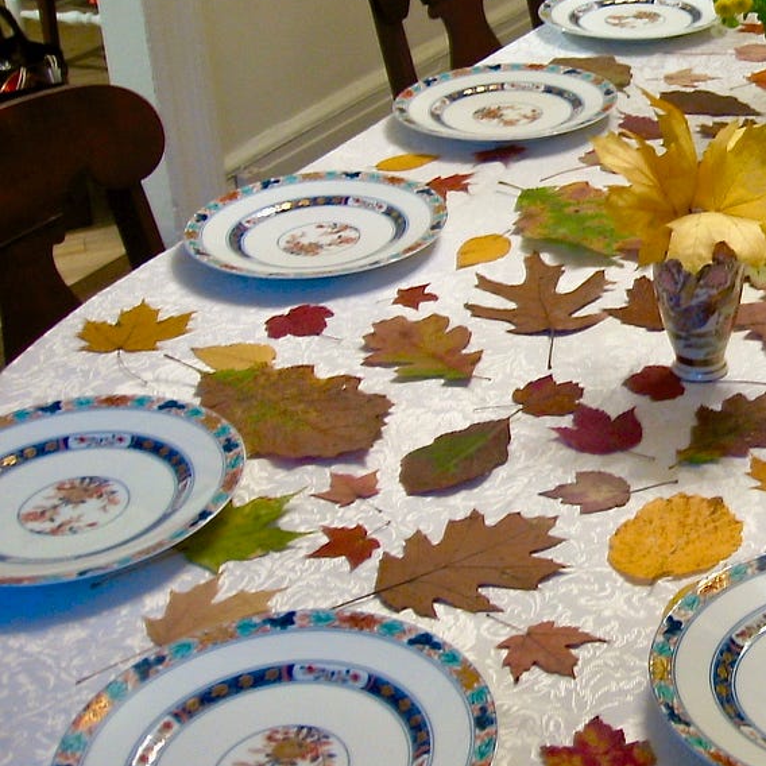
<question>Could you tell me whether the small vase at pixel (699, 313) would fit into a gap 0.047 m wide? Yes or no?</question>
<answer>no</answer>
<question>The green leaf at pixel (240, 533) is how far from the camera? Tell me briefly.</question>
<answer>About 1.60 m.</answer>
